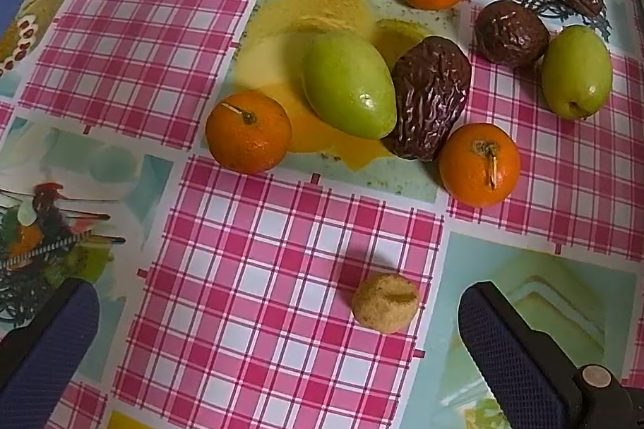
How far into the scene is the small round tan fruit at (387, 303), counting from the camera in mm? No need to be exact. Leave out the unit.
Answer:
151
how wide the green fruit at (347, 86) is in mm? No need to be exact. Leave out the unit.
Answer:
38
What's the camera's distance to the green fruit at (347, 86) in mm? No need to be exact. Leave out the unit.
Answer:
173
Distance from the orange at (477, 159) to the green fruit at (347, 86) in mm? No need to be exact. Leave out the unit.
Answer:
60
